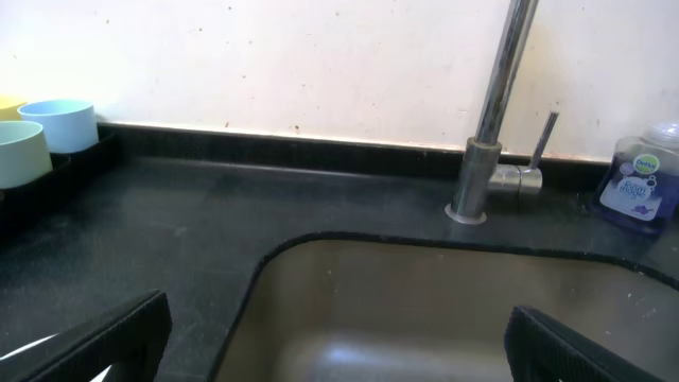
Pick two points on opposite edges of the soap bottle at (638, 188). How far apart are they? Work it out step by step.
Actual size ~ 12.1 cm
Edge pixels: (625, 227), (661, 124)
Size in pixels = sqrt((661 - 625)**2 + (227 - 124)**2) = 109 px
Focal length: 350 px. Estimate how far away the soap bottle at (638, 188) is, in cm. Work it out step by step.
Depth = focal length * actual size / size in pixels = 350 * 12.1 / 109 = 38.9 cm
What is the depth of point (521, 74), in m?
0.439
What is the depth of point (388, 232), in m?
0.388
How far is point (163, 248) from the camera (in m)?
0.353
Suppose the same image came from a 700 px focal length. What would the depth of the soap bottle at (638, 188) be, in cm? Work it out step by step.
Depth = focal length * actual size / size in pixels = 700 * 12.1 / 109 = 77.7 cm
